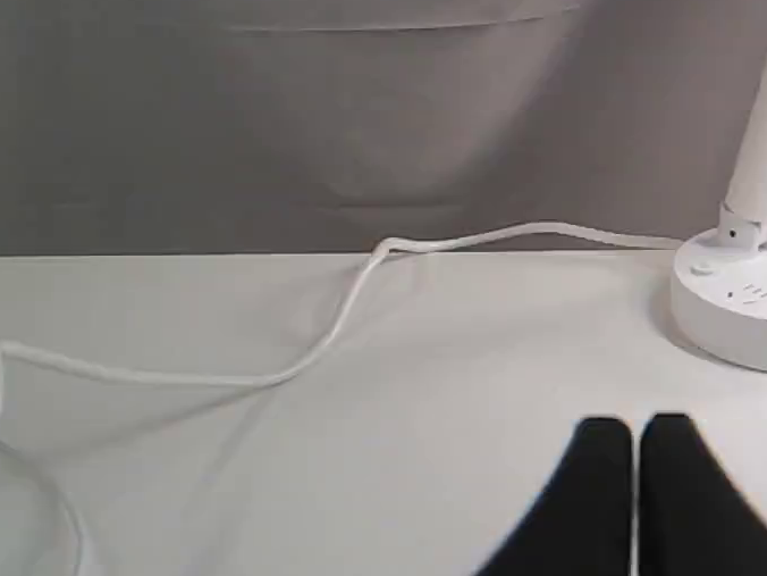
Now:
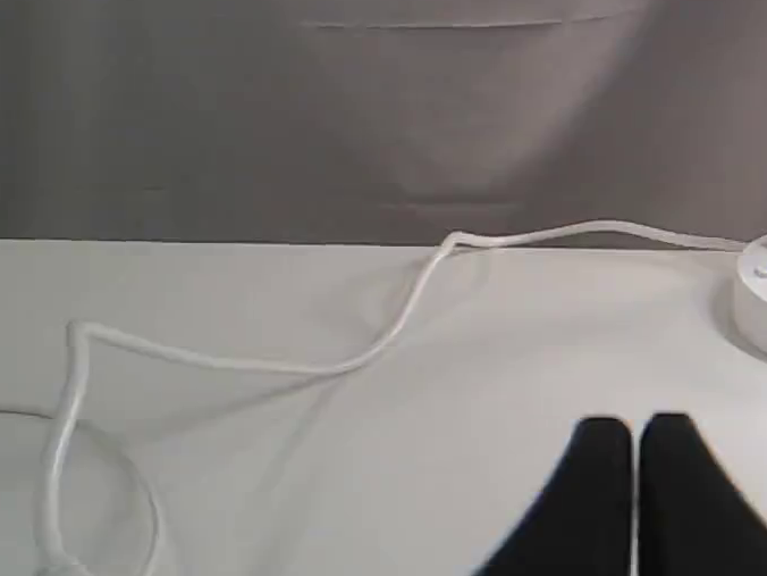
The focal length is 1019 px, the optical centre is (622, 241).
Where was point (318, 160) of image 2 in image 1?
[249, 168]
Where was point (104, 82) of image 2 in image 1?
[23, 92]
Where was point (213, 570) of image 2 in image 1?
out of view
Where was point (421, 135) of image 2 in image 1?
[355, 140]
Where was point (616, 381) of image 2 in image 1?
[556, 383]
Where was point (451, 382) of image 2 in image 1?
[386, 389]
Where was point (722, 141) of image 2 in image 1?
[659, 140]
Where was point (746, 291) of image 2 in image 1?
[682, 289]
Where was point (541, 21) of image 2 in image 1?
[475, 22]
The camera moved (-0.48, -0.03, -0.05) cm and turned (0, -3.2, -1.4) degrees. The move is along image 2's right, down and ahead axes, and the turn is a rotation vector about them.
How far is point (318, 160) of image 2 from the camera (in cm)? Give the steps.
Same point in image 1: (249, 168)
Lens distortion: small
Without the rotation = (249, 168) rotated by (0, 3.2, 1.4) degrees = (314, 161)
Shift in x = 314 - 318 = -4 px, too small to triangulate
Estimated depth ≈ 145.5 cm
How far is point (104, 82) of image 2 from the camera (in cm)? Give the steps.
Same point in image 1: (23, 92)
Lens distortion: small
Without the rotation = (23, 92) rotated by (0, 3.2, 1.4) degrees = (101, 83)
Shift in x = 101 - 104 = -3 px, too small to triangulate
Estimated depth ≈ 143.4 cm
